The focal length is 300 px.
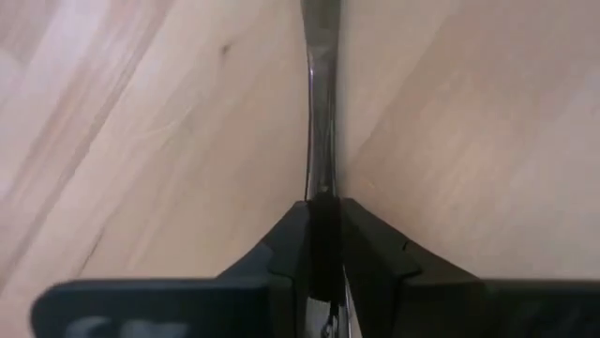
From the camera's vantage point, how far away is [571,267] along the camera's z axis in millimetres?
85

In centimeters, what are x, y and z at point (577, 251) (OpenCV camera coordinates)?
(7.8, 2.3, 8.4)

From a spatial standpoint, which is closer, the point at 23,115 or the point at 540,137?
the point at 540,137

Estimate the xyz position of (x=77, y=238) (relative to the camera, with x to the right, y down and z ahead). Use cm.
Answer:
(-7.9, 2.5, 10.8)

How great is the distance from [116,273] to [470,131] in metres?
0.125

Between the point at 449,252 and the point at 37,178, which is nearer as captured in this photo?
the point at 449,252

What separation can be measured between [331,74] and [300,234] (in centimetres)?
5.0

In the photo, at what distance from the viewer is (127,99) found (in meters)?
0.104

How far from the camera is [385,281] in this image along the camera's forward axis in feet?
0.206

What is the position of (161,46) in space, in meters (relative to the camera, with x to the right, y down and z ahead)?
(-0.047, -0.041, 0.102)

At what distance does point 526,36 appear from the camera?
85 millimetres

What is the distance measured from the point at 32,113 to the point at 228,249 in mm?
88

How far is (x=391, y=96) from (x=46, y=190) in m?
0.125

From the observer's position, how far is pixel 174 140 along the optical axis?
0.334 ft

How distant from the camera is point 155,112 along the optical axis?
0.337ft

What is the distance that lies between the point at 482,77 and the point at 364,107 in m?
0.034

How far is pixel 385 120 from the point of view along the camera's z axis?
92 millimetres

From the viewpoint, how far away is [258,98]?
98 millimetres

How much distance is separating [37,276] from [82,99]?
0.067m

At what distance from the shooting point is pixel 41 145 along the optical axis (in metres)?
0.109

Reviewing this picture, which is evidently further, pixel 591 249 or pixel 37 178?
pixel 37 178
